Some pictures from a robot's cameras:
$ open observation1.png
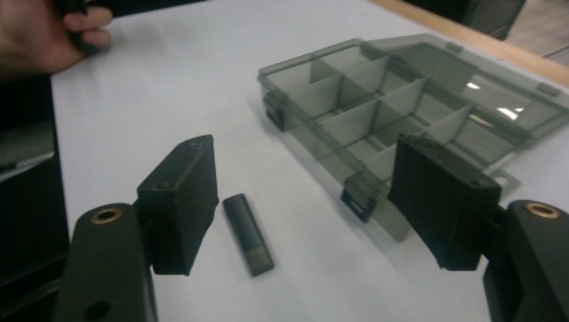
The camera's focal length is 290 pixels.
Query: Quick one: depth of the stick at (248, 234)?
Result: 0.199 metres
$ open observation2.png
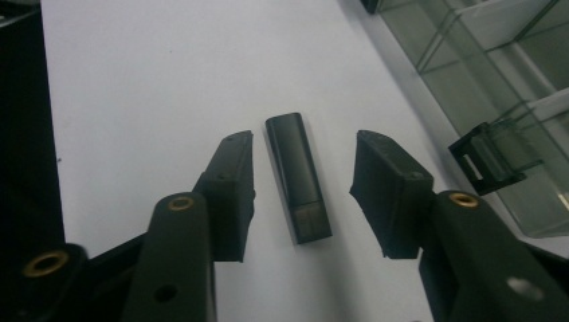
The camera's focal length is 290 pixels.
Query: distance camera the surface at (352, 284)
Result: 0.124 metres
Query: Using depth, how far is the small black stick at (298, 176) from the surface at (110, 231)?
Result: 0.090 metres
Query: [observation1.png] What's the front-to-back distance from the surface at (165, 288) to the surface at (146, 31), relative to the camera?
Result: 0.256 metres
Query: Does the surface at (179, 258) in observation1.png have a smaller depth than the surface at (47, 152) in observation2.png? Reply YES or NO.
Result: YES
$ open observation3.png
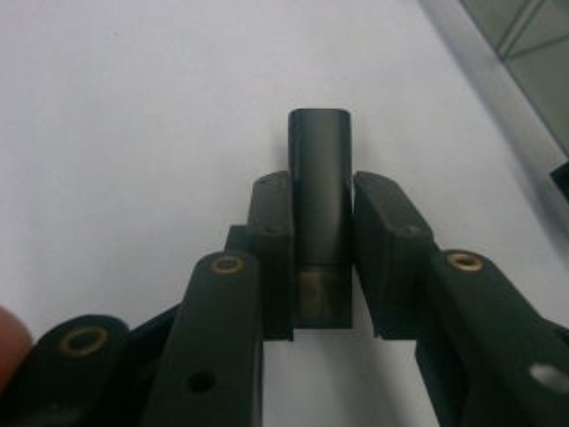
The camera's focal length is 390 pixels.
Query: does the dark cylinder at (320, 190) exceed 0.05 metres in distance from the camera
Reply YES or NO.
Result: YES
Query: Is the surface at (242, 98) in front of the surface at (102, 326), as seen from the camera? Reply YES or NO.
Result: NO
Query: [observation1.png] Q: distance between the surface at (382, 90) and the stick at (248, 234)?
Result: 0.225 metres
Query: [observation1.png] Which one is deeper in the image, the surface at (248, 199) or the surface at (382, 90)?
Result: the surface at (382, 90)
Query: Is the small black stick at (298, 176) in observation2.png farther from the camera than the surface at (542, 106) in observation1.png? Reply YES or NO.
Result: NO
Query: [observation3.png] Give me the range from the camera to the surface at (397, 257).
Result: 0.076 metres
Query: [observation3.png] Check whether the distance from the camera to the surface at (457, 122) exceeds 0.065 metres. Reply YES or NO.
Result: YES
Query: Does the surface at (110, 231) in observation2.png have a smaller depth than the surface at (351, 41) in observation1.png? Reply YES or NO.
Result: YES
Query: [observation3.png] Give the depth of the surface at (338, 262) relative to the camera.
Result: 0.098 metres
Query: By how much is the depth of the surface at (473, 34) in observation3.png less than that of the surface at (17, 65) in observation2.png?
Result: 0.035 metres
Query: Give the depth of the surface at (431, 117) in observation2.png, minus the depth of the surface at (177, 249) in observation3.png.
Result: 0.032 metres
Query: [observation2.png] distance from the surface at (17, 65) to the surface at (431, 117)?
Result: 0.240 metres
